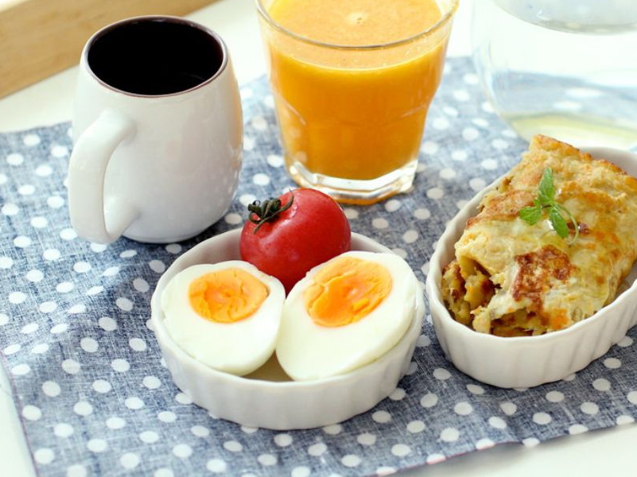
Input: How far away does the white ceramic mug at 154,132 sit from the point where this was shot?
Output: 62.5 cm
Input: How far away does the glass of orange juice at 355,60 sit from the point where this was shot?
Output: 64.6 cm
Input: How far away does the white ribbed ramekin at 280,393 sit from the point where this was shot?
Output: 57.9 cm
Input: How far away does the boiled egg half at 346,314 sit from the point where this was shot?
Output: 59.5 cm
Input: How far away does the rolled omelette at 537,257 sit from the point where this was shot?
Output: 60.6 cm
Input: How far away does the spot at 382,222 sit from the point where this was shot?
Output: 68.5 cm
